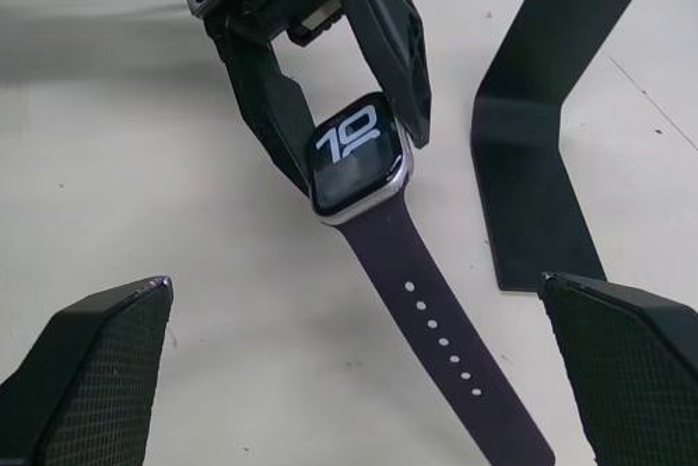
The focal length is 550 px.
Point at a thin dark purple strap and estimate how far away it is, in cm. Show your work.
Location: (386, 242)
Opposite edges: (422, 363), (475, 332)
Size in pixels = √((475 - 422)² + (363 - 332)²) = 61 px
Physical size ≈ 1.8 cm
Distance = focal length · physical size / size in pixels = 550 · 1.8 / 61 = 16.2 cm
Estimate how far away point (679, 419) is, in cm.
6.6
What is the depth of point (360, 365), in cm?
21.5
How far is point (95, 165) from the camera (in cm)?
25.6
